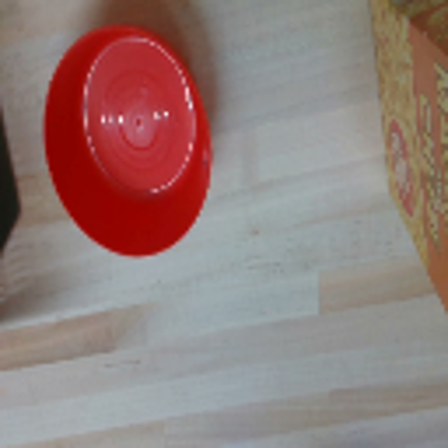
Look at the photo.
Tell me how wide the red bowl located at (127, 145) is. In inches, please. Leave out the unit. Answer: 5.0
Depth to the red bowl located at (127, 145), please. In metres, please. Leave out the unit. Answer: 0.367
